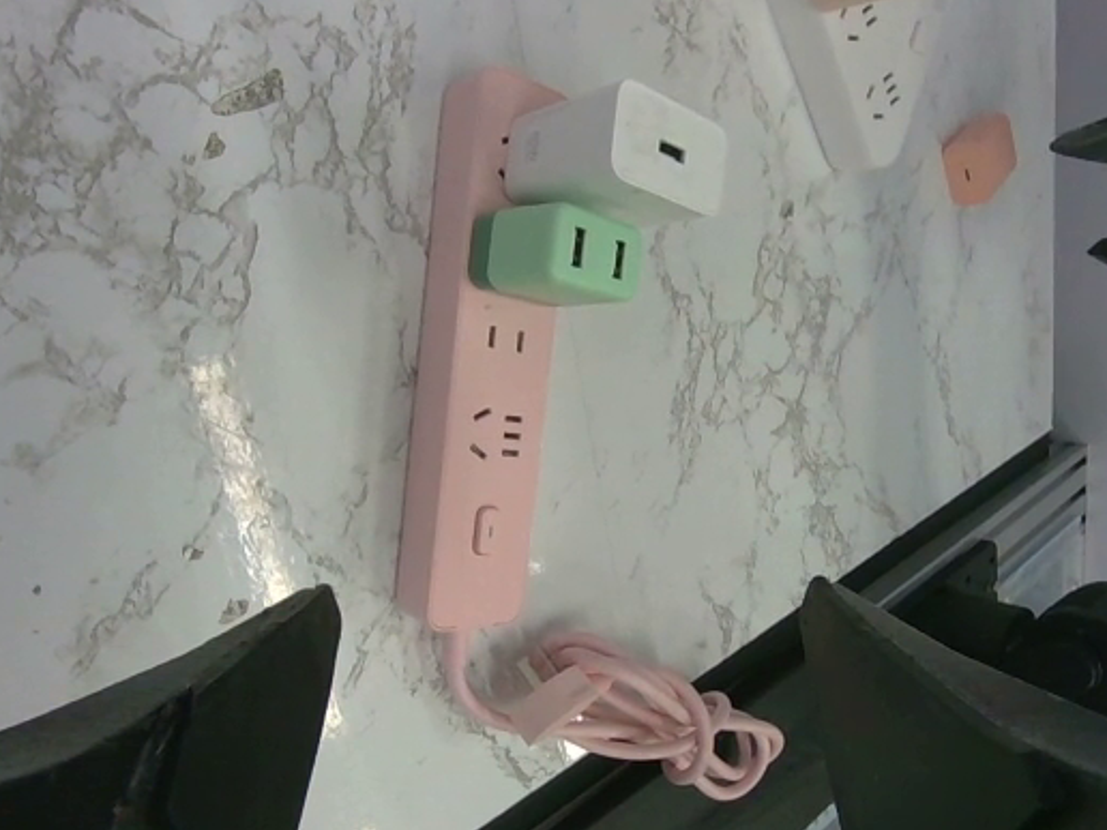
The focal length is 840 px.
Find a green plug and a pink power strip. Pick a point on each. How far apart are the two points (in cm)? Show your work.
Green plug: at (556, 254), depth ≈ 26.2 cm
Pink power strip: at (485, 339), depth ≈ 30.2 cm
Gap across the image ≈ 3.3 cm
Depth gap = 30.2 - 26.2 = 4.0 cm
Distance = sqrt(gap across the image^2 + depth gap^2) = sqrt(3.3^2 + 4.0^2) = 5.2 cm
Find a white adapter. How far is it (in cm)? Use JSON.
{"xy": [629, 153], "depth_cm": 26.1}
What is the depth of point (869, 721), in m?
0.114
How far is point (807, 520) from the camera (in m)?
0.500
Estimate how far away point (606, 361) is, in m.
0.378
